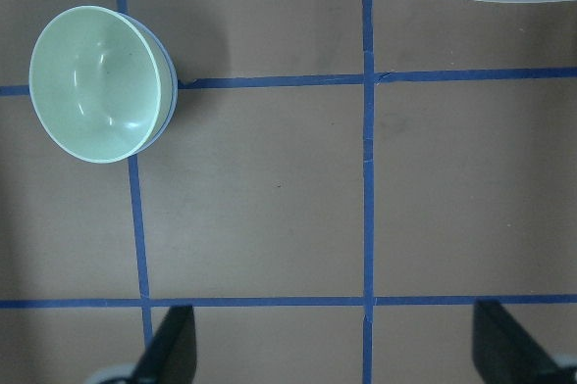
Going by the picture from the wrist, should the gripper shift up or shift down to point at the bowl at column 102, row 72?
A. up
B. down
A.
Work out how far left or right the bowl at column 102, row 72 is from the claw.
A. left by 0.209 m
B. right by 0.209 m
A.
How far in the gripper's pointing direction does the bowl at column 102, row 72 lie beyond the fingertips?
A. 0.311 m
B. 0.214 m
A.
